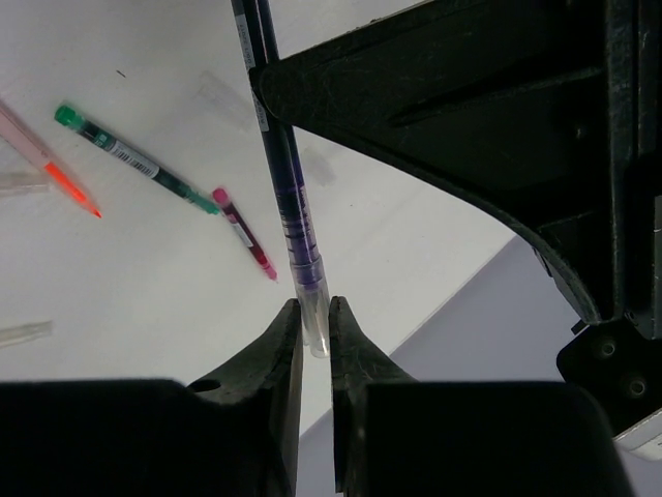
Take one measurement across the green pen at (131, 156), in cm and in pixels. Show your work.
Physical span ≈ 11.6 cm
Opposite edges: (57, 110), (219, 211)
Apparent span = √((219 - 57)² + (211 - 110)²) = 191 px
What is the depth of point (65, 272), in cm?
25.7
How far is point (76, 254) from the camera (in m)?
0.25
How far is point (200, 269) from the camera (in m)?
0.32
